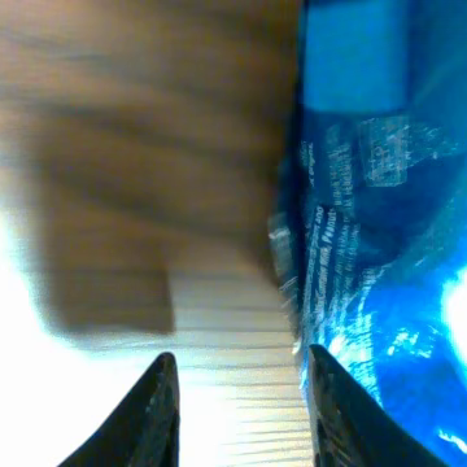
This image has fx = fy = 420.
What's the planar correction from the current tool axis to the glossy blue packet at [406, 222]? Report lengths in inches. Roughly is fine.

right by 2 in / up by 1 in

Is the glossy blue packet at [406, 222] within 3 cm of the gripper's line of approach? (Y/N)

N

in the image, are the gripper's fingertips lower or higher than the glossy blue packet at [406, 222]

lower

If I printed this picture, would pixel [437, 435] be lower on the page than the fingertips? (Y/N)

Y

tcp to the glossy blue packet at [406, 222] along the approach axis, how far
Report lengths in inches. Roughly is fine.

1 in

